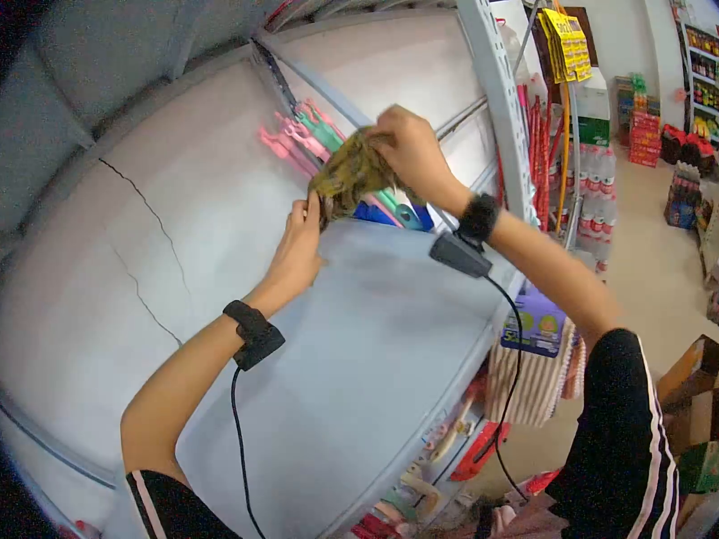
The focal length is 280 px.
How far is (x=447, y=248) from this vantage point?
28.9cm

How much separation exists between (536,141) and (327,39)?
1.105m

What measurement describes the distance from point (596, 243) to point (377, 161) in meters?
1.766

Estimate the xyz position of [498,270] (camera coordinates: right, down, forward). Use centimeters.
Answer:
(20.6, 0.2, 37.2)

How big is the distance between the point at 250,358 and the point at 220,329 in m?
0.061

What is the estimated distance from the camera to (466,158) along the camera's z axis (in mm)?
1213

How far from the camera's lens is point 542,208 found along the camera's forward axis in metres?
1.103

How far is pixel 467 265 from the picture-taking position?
0.286 meters

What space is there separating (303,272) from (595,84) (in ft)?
5.150

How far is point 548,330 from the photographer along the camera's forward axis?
37.8 centimetres

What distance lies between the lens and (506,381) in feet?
1.477

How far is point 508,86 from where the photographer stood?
0.758 feet

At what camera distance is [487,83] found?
23.3 cm

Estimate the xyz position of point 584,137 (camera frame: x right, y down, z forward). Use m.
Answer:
(1.203, -0.723, 0.990)

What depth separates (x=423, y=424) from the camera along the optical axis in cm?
27.9

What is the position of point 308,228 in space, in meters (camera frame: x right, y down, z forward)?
(-0.067, -0.053, 0.352)
